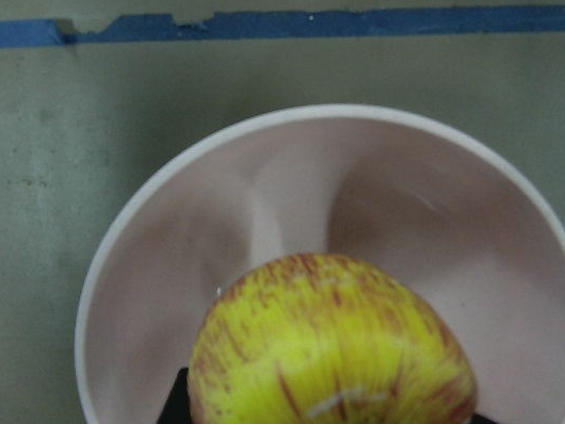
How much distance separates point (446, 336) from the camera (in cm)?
11.5

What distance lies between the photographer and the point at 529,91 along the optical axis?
194 millimetres

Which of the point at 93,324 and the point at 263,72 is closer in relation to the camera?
the point at 93,324

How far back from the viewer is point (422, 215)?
0.19 metres

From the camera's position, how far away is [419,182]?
182mm

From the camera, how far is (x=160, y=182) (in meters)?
0.13

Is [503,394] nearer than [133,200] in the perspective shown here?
No

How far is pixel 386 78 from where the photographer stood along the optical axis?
193mm

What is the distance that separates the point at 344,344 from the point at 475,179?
0.07 meters

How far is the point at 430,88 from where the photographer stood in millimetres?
194

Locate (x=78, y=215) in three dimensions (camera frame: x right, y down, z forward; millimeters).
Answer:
(-85, 2, 206)

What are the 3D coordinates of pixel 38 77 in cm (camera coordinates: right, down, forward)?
(-9.5, -5.3, 19.3)

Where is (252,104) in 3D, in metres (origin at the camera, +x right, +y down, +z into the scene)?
(-0.012, -0.043, 0.195)

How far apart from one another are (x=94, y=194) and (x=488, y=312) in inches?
6.31

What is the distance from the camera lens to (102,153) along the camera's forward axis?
0.656 ft

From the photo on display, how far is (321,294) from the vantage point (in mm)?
116

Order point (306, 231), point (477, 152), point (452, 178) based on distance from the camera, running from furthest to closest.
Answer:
point (306, 231), point (452, 178), point (477, 152)

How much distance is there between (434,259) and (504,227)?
4.4cm

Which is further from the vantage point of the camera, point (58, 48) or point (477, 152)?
point (58, 48)

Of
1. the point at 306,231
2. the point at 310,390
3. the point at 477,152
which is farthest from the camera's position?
the point at 306,231

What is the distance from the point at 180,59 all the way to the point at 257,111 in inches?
1.40
